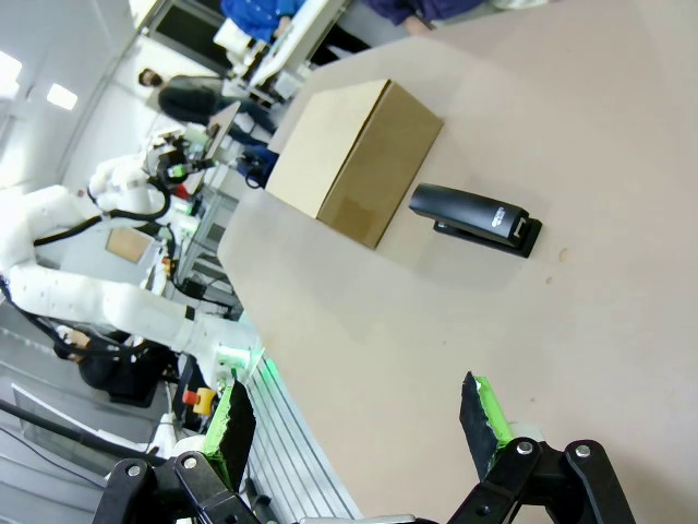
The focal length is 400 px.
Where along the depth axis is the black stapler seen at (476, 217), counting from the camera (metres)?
The black stapler seen at (476, 217) sits about 0.309 m away.
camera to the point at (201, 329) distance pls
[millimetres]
Maybe 913 mm.
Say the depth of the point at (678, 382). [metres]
It's 0.171 m away.
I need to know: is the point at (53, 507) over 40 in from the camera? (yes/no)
yes
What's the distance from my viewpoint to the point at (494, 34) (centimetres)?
Somewhere near 43.9 cm.
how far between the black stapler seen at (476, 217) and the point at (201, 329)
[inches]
roughly 30.8 in
